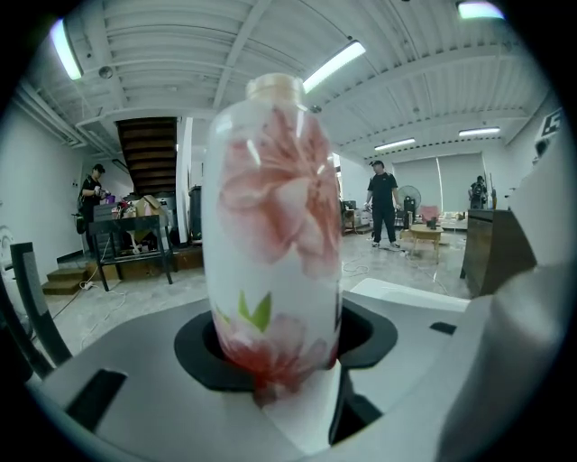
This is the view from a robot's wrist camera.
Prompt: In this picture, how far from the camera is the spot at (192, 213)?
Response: 207.3 centimetres.

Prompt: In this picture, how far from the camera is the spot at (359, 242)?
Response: 306.9 centimetres.

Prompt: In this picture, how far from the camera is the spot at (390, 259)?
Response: 185.7 centimetres.

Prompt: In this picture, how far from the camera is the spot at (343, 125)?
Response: 291.3 centimetres.

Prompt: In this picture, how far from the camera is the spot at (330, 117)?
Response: 261.6 centimetres.

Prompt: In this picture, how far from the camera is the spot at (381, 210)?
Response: 245.0 centimetres.

